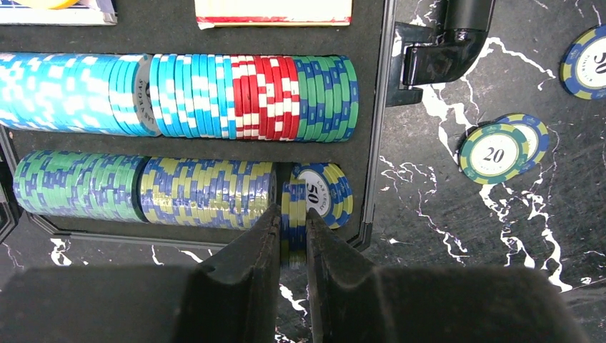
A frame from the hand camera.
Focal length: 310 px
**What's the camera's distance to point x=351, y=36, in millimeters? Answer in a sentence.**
Along the camera's viewing axis, point x=351, y=36 is 134 mm out.

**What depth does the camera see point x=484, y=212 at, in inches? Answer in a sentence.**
Point x=484, y=212 is at a depth of 8.3 in.

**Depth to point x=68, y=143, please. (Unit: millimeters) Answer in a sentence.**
The camera sees point x=68, y=143 at a depth of 168 mm.

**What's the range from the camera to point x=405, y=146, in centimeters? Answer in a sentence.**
The distance between the lens and point x=405, y=146 is 20.0 cm.

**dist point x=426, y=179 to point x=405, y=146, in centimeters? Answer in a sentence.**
The distance of point x=426, y=179 from point x=405, y=146 is about 2.8 cm.

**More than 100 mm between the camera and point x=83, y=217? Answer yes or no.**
yes

